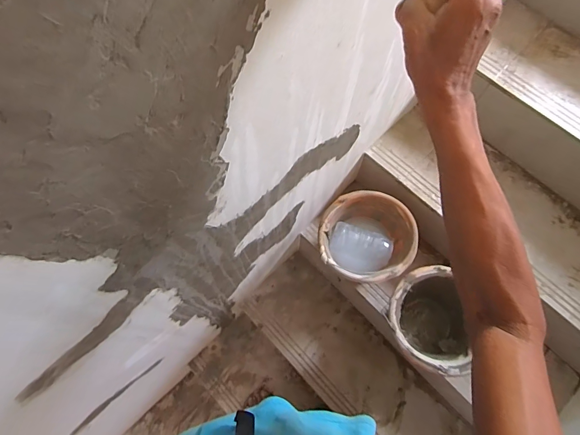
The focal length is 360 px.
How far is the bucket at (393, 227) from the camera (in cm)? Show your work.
Edges: (318, 236), (418, 236)
Physical size ≈ 27.0 cm
Apparent size = 418 − 318 = 100 px
Distance from the camera = focal length × physical size / apparent size = 360 × 27.0 / 100 = 97.2 cm
